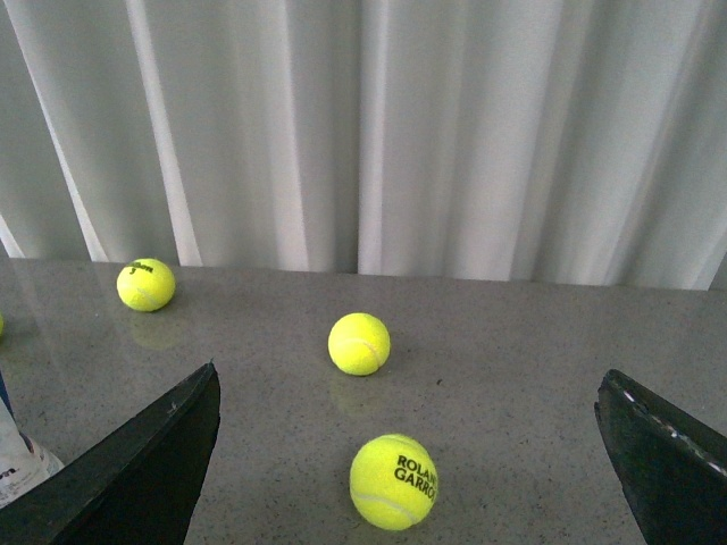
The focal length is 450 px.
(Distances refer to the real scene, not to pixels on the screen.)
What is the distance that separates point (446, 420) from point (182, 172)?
0.468m

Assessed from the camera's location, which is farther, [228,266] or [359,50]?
[228,266]

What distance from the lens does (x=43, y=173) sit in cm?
65.3

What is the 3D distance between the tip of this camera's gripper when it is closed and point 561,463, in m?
0.381

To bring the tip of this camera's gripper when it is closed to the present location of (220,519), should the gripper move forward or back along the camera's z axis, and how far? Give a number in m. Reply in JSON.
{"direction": "forward", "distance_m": 0.254}

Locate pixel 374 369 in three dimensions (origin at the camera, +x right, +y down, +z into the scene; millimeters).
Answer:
(11, 98, 484)

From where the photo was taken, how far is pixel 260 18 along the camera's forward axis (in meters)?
0.527

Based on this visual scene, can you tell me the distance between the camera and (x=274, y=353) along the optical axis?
1.740 feet

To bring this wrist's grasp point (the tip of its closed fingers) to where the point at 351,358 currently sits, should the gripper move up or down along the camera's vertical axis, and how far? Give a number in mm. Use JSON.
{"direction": "down", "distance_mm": 61}

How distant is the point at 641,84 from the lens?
0.540 meters

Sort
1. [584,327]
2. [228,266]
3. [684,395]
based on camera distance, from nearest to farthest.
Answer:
[684,395], [584,327], [228,266]

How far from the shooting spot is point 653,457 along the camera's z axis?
82 millimetres

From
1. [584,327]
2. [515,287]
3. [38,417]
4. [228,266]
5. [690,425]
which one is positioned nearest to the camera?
[690,425]

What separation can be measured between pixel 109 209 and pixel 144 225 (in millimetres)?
57

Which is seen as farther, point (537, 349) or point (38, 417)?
point (537, 349)

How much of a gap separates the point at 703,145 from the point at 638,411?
679 mm

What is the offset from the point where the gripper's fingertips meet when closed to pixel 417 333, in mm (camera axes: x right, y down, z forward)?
(59, 47, 470)

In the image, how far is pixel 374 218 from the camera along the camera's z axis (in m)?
0.649

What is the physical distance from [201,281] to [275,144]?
228mm

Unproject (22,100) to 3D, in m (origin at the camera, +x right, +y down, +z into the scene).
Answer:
(-0.457, -0.238, 0.599)

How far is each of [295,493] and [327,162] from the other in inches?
16.46

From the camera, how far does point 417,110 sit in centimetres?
57.4

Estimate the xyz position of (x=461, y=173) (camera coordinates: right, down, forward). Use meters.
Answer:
(0.136, -0.146, 0.630)

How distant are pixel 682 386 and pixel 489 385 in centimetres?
21.9

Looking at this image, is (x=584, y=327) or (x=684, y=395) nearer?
(x=684, y=395)

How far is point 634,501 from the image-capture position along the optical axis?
8.7 cm

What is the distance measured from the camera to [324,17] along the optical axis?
52.3 centimetres
